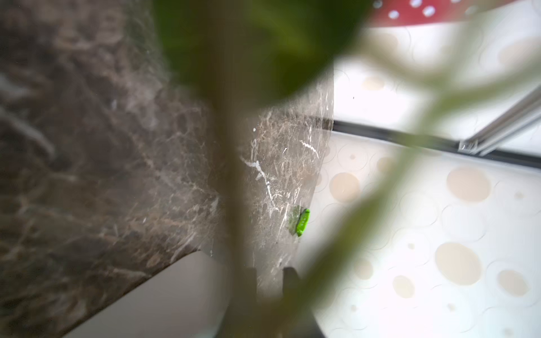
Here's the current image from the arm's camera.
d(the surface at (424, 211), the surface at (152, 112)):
75.9 centimeters
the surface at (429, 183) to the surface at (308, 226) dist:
41.3 centimeters
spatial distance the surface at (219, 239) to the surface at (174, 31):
14.7 centimeters
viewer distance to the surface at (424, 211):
59.5 centimeters
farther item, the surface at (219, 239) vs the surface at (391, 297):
The surface at (391, 297)
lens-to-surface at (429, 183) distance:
61.1 centimeters
